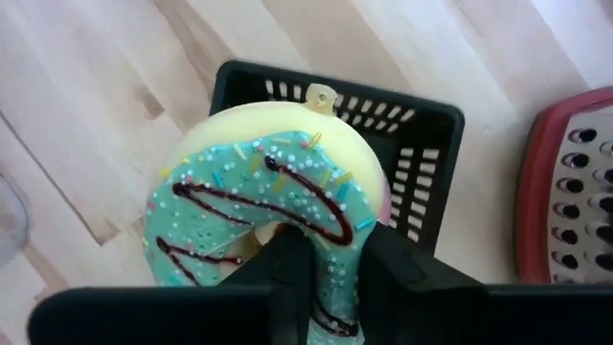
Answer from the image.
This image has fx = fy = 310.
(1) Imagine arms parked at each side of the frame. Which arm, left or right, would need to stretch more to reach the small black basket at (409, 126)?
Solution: left
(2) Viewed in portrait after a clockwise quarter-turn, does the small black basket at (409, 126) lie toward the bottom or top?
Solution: bottom
